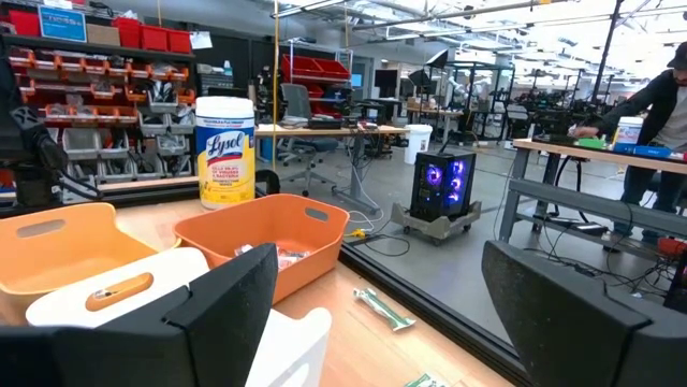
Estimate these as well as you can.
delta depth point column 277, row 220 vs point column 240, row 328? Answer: 0.48 m
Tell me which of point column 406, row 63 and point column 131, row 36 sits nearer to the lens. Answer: Point column 131, row 36
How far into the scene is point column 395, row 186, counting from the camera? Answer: 3.77 m
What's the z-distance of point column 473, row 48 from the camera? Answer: 5.16 m
